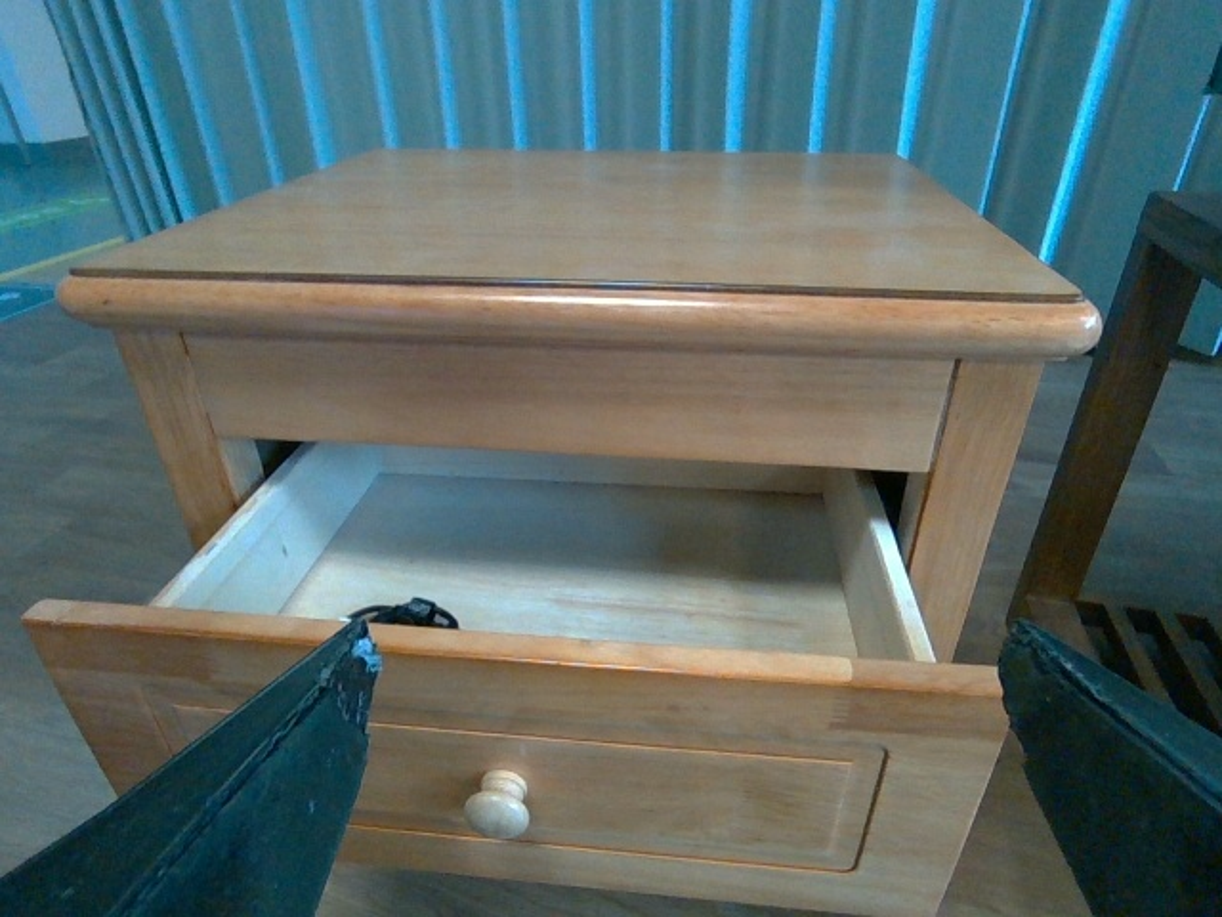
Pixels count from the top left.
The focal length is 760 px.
To grasp the round pale knob at pixel <499, 812>, the gripper must open about two centimetres.
The camera depth at the drawer at pixel <690, 650> is twenty-seven centimetres.
